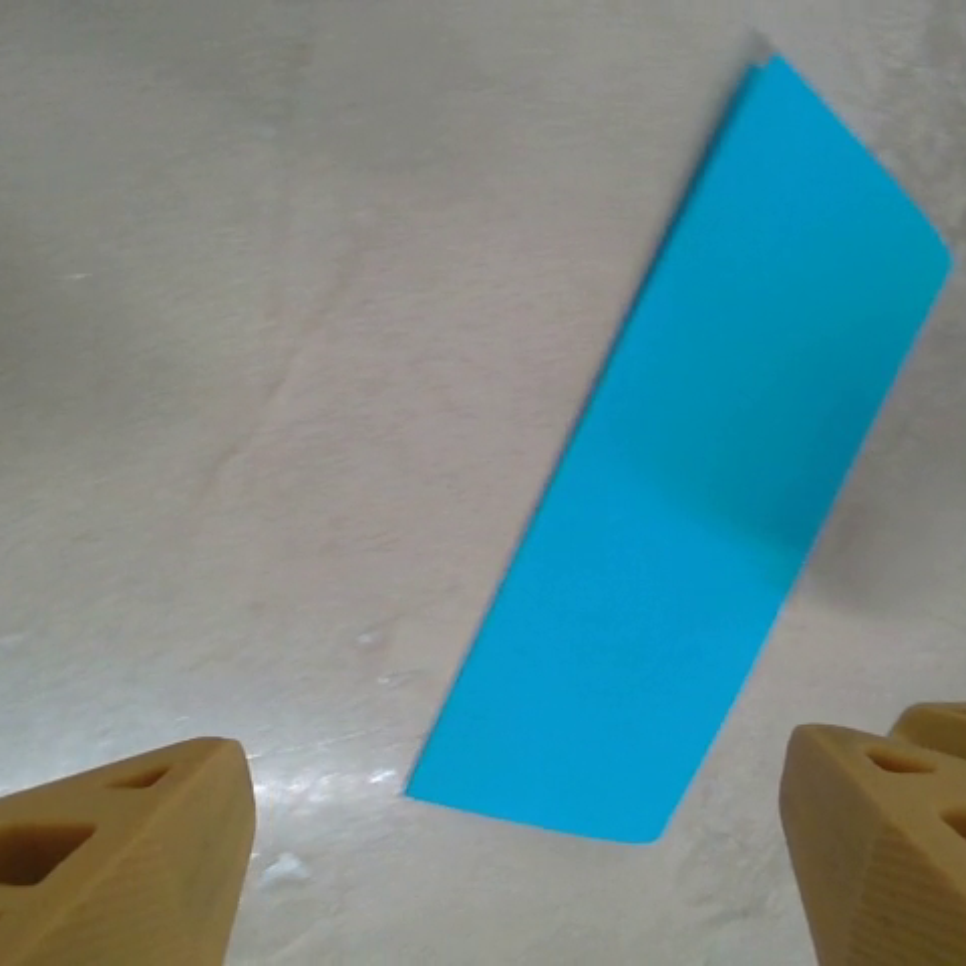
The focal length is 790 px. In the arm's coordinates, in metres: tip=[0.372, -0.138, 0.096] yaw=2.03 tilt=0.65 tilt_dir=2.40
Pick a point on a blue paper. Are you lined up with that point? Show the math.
Blue paper: at (799, 270)
Spot straight below the gripper: (282, 573)
Offset right in the image ≈ 0.150 m
Offset up in the image ≈ 0.061 m
Image right, in the arm's axes = (cos(yaw), sin(yaw)) = (cos(2.03), sin(2.03)) = (-0.443, 0.896)
Image up, in the arm's axes = (-sin(yaw), cos(yaw)) = (-0.896, -0.443)
Move = offset right × image right + offset up × image up = 0.150 × (-0.443, 0.896) + 0.061 × (-0.896, -0.443) = (-0.121, 0.107) m
Goal = tip + move = (0.372, -0.138) + (-0.121, 0.107) = (0.251, -0.031) m
Length of the move = √((-0.121)² + 0.107²) = 0.162 m
Lined up (within 0.02 m)? 0.162 ≥ 0.02, so no
